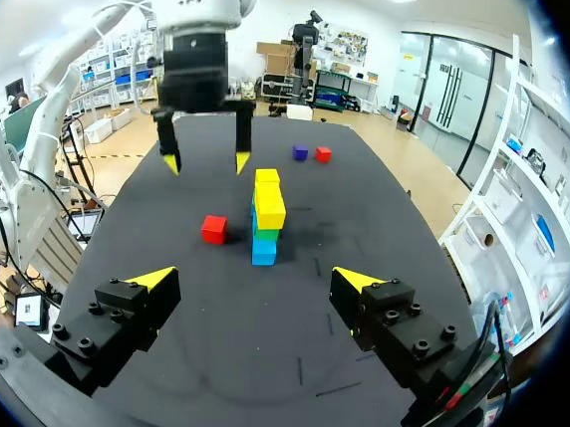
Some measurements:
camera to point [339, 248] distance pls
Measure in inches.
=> I'd estimate 13.1 in.
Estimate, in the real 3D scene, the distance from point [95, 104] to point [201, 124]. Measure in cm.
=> Best guess: 486.8 cm.
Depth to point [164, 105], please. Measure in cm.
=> That's 15.9 cm.
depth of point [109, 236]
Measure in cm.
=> Maybe 26.4 cm.
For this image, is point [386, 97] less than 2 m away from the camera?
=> no
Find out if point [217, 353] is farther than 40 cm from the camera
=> no
